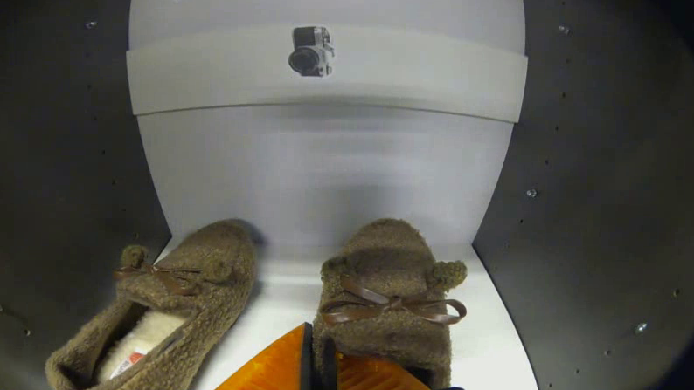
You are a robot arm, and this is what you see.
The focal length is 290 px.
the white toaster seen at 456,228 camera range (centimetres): white toaster not found
depth of the spot at 345,358 (centimetres): 10.5
white back wall pixel: 325,162
